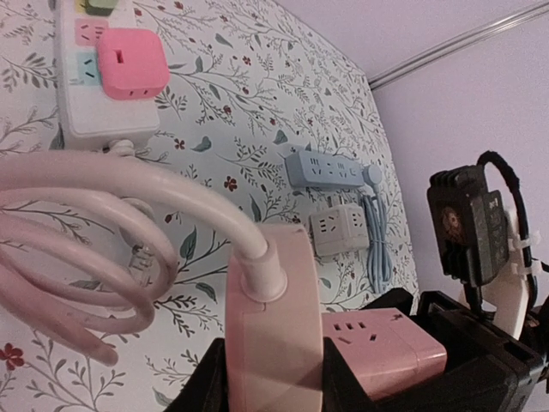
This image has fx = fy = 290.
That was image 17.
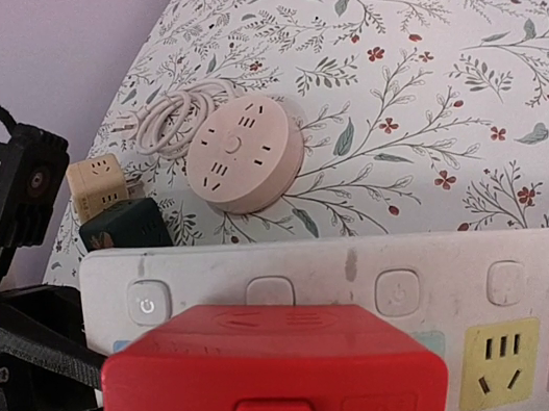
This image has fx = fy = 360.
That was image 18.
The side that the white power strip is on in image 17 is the left.
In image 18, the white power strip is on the right.
